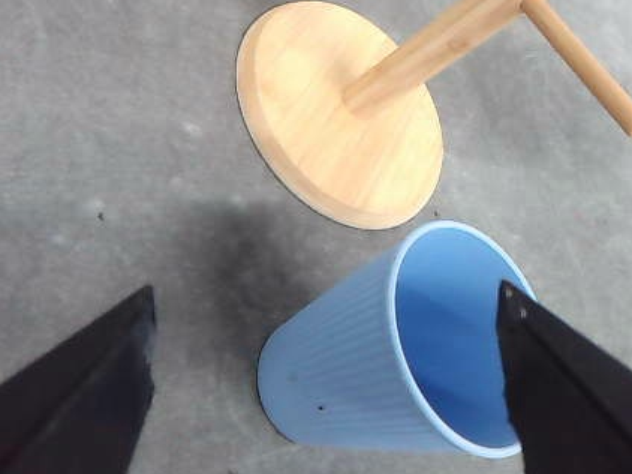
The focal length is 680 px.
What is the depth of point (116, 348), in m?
0.10
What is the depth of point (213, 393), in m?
0.30
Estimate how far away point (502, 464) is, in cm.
37.9
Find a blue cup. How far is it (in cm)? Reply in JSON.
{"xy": [388, 365], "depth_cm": 22.9}
